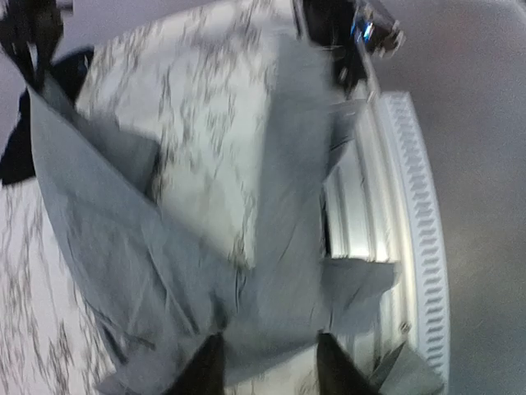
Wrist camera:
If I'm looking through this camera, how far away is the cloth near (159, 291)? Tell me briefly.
Maybe 279 millimeters.
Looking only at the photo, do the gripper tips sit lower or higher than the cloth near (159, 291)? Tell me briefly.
In the photo, the gripper tips appear lower than the cloth near (159, 291).
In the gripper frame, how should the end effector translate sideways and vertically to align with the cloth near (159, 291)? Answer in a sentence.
It's 120 millimeters to the left and 117 millimeters down.
